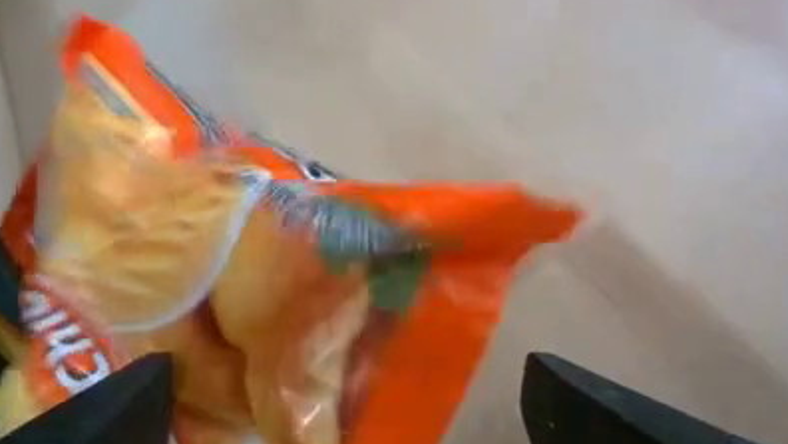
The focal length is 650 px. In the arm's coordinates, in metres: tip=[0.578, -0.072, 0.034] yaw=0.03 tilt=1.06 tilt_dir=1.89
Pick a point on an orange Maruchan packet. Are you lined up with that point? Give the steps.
Orange Maruchan packet: pixel (311, 283)
Going straight down, the gripper lands at: (370, 397)
Offset right in the picture: about -0.004 m
Offset up in the picture: about 0.015 m
Picture right, in the arm's axes = (cos(yaw), sin(yaw)) = (cos(0.03), sin(0.03)) = (1.000, 0.030)
Picture up, in the arm's axes = (-sin(yaw), cos(yaw)) = (-0.030, 1.000)
Move = offset right * picture right + offset up * picture up = -0.004 * (1.000, 0.030) + 0.015 * (-0.030, 1.000) = (-0.004, 0.015) m
New position = tip + move = (0.578, -0.072) + (-0.004, 0.015) = (0.574, -0.057) m
Distance to move = sqrt((-0.004)^2 + 0.015^2) = 0.016 m
Lined up (within 0.02 m)? 0.016 < 0.02, so yes
